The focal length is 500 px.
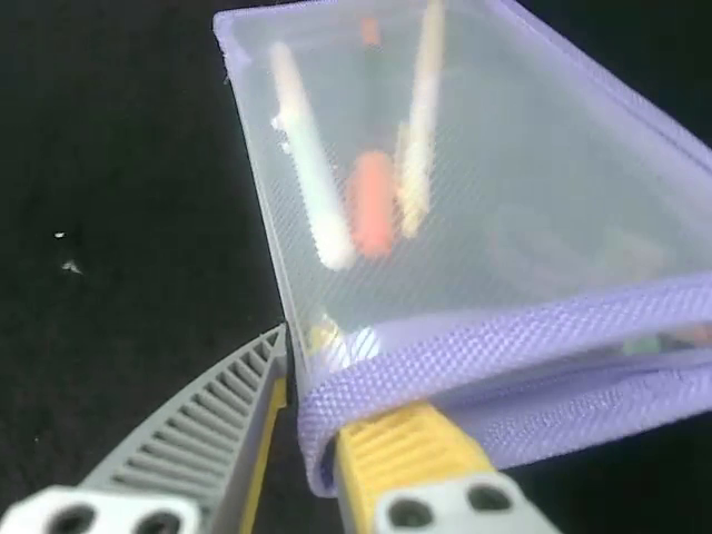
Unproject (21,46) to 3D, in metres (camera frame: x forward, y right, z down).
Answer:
(0.269, -0.172, -0.115)

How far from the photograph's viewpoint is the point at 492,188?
0.198 meters

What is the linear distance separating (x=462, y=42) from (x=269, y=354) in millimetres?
183

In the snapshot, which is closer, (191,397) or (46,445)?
(191,397)

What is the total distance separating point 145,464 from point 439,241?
5.26 inches

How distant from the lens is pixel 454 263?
17.9 centimetres

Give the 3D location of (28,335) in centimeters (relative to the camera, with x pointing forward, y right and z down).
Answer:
(26.4, -16.4, 3.9)

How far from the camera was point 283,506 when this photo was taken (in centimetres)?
26.0

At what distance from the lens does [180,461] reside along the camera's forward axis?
75 millimetres

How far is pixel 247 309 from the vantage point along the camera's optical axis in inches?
10.15

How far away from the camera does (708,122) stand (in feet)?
0.817

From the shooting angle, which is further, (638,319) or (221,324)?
(221,324)

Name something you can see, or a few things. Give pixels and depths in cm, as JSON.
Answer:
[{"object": "pouch", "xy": [467, 213], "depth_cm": 19.2}]

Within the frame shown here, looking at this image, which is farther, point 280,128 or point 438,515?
point 280,128

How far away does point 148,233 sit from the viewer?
0.262 meters

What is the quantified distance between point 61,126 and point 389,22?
177 mm

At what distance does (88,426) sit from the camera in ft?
0.861

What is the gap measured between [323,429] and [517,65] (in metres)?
0.195
